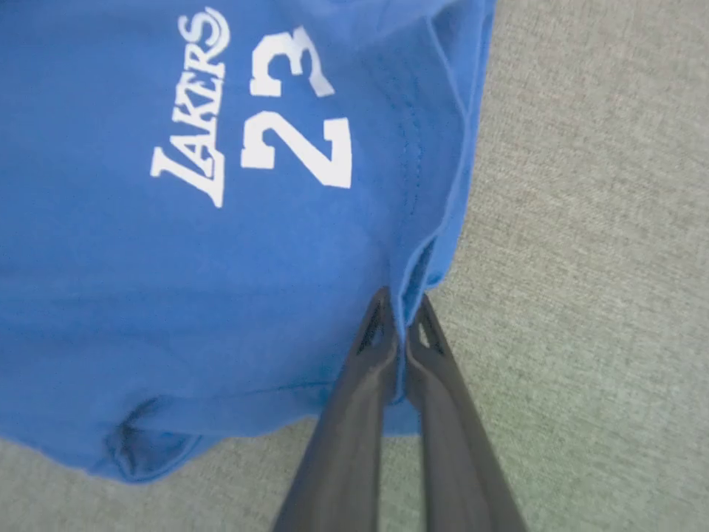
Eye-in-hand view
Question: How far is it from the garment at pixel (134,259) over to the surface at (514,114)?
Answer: 4.6 inches

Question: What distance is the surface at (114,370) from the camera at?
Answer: 3.9 inches

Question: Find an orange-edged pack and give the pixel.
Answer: I don't see an orange-edged pack.

